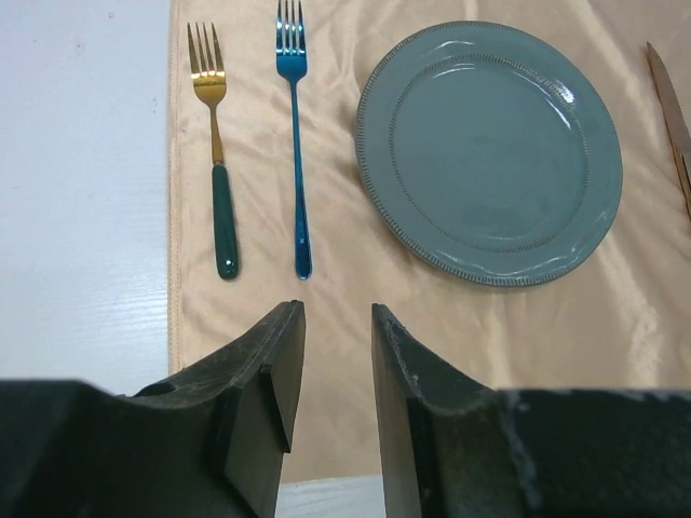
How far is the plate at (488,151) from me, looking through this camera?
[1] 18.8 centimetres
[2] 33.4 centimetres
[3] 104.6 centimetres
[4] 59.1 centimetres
2
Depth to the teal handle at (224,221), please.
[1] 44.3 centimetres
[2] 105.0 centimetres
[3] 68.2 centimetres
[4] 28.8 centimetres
4
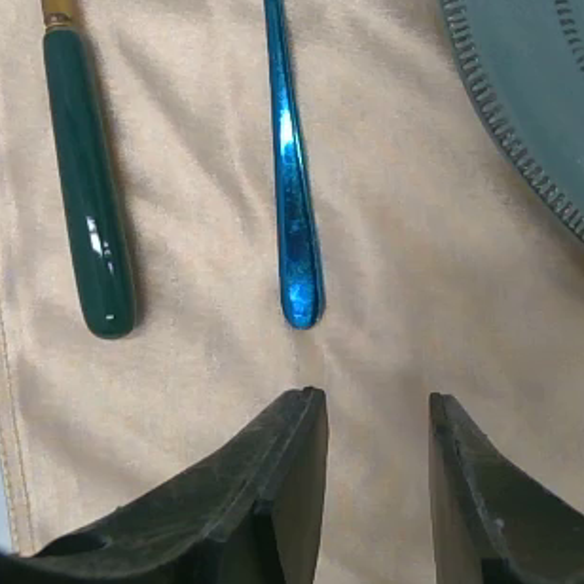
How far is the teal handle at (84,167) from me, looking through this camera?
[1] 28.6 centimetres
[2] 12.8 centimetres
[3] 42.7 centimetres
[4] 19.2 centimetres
4
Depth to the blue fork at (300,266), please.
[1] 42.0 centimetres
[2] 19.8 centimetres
2
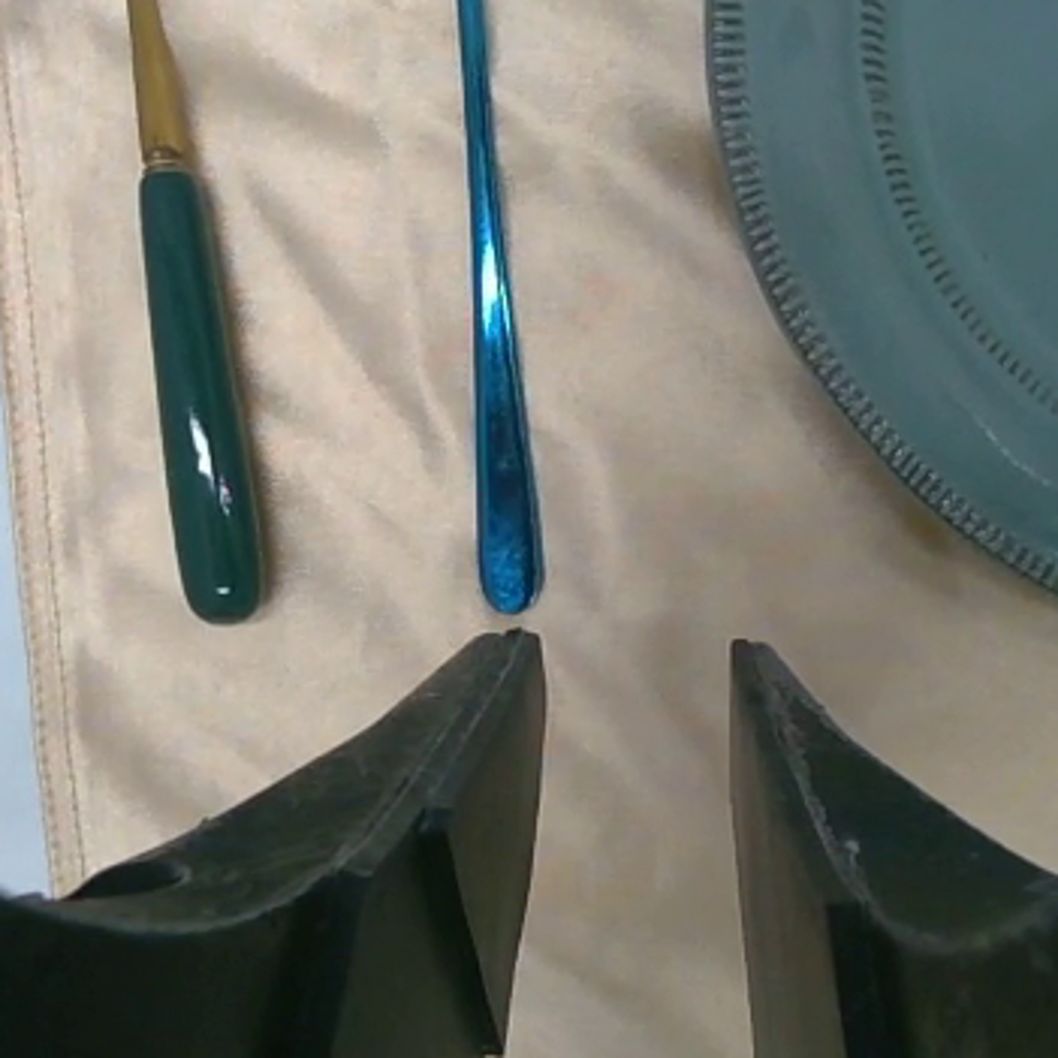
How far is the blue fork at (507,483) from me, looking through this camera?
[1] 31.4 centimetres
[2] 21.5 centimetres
2
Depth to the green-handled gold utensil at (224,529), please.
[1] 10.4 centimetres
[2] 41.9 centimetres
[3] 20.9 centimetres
3
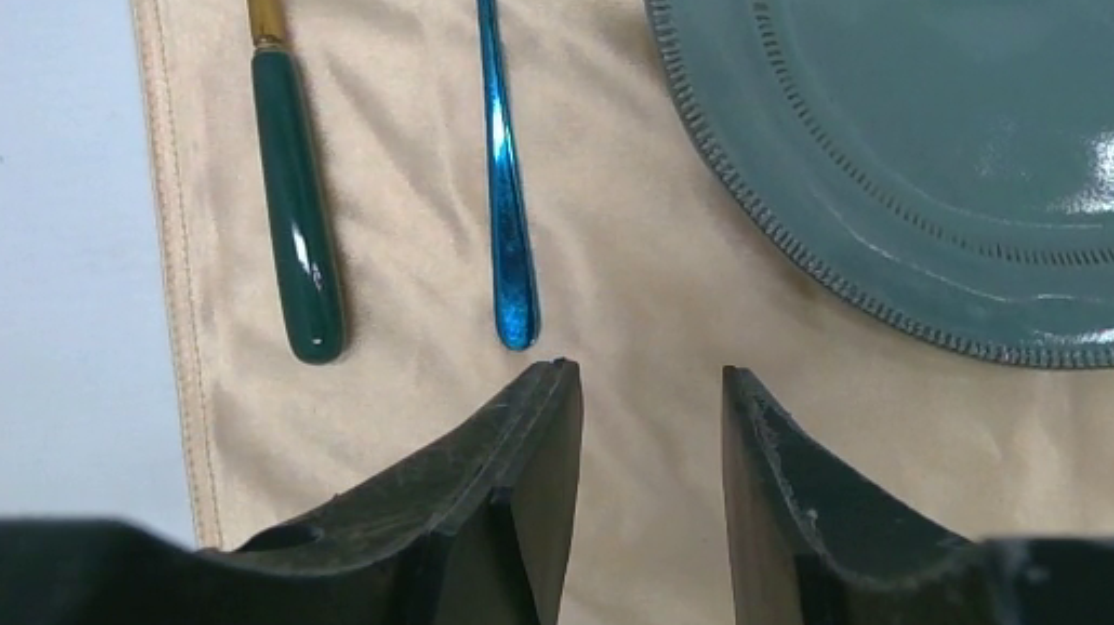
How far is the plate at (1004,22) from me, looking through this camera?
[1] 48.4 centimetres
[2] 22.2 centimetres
2
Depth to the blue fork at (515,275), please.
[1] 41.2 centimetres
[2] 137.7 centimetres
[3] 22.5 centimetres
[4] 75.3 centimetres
3
